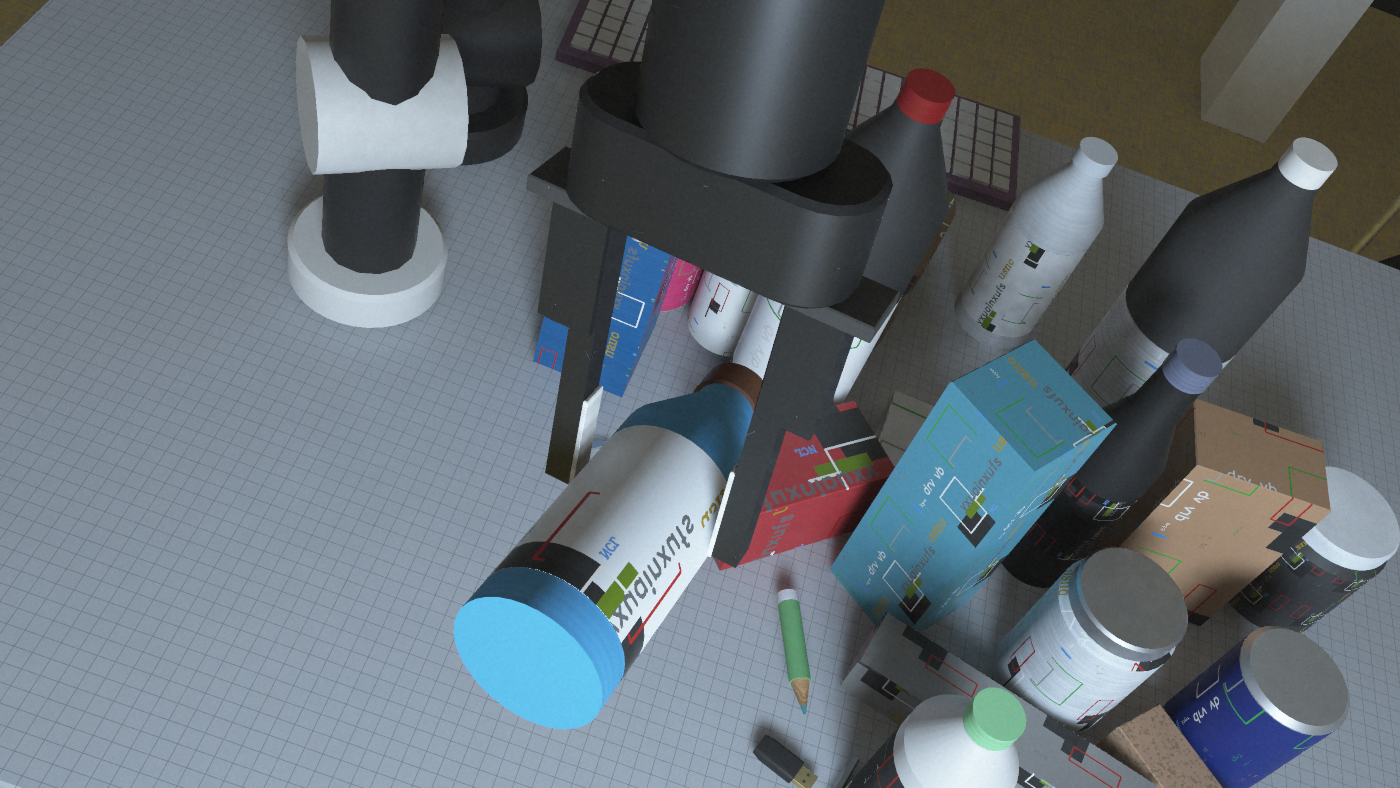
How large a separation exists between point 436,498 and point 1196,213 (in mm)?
535

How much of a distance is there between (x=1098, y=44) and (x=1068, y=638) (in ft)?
7.994

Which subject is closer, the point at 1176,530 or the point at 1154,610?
the point at 1154,610

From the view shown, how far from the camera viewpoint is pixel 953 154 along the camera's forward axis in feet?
4.010

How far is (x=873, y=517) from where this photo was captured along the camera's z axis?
2.831 ft

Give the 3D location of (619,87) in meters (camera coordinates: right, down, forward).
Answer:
(-0.024, -0.090, 0.389)

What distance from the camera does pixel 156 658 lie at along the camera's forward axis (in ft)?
2.524

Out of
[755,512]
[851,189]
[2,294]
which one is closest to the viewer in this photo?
[851,189]

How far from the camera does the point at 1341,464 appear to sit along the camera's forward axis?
1.120 meters

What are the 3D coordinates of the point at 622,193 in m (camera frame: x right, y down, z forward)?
(-0.023, -0.058, 0.387)

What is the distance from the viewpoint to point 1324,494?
86.2 cm

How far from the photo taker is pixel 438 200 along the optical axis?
1045 mm

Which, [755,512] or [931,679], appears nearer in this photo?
[755,512]

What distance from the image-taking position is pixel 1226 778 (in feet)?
2.846

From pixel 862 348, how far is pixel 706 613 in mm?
205

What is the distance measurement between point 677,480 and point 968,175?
0.812 meters

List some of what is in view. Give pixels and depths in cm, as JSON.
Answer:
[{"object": "jar", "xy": [1093, 637], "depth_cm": 80.4}]

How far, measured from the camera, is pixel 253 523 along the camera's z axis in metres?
0.836
